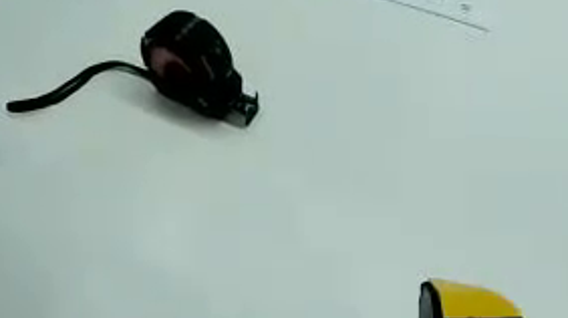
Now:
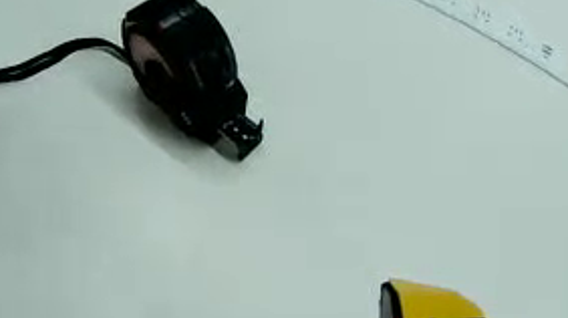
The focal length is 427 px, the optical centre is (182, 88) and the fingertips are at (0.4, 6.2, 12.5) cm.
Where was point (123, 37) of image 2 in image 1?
[143, 52]
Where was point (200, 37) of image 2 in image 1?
[205, 40]
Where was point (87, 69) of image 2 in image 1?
[112, 84]
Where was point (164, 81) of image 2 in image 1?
[182, 78]
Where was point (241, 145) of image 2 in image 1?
[245, 114]
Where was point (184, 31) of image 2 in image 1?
[192, 38]
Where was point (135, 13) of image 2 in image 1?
[152, 32]
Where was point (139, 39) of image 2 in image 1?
[159, 50]
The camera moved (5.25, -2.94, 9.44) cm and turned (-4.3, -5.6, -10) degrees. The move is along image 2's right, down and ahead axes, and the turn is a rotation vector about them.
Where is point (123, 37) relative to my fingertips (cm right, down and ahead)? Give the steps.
Match in image 1: (143, 52)
Lens distortion: small
Without the rotation = (143, 52) rotated by (4.3, 5.6, 10) degrees = (194, 17)
Parallax in x = 194 - 123 = 71 px
Pixels from centre = 194 - 182 = 12 px
Depth = (focal length · move right - pixels from centre · move ahead) / parallax = (427 · 5.25 - 12 · 9.44) / 71 = (2241.75 - 113.28) / 71 = 2128.47 / 71 = 30.0 cm
Right of the camera = (x - centre x) · depth / focal length = (123 - 182) · 30.0 / 427 = -4.1 cm
Down from the camera = (y - centre y) · depth / focal length = (37 - 88) · 30.0 / 427 = -3.6 cm
Offset = (right, down, depth) - fingertips = (-4.1, -3.6, 30.0) - (0.4, 6.2, 12.5) = (-4.5, -9.8, 17.5) cm
If I closed now, would that point be between the fingertips? no
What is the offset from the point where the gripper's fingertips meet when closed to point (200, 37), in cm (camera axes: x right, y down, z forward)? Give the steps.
Match in image 1: (205, 40)
Lens distortion: small
Without the rotation = (205, 40) rotated by (4.3, 5.6, 10) degrees = (259, 15)
Parallax in x = 259 - 200 = 59 px
Pixels from centre = 259 - 182 = 77 px
Depth = (focal length · move right - pixels from centre · move ahead) / parallax = (427 · 5.25 - 77 · 9.44) / 59 = (2241.75 - 726.88) / 59 = 1514.87 / 59 = 25.7 cm
Right of the camera = (x - centre x) · depth / focal length = (200 - 182) · 25.7 / 427 = 1.1 cm
Down from the camera = (y - centre y) · depth / focal length = (37 - 88) · 25.7 / 427 = -3.1 cm
Offset = (right, down, depth) - fingertips = (1.1, -3.1, 25.7) - (0.4, 6.2, 12.5) = (0.7, -9.3, 13.2) cm
If I closed now, would that point be between the fingertips? no
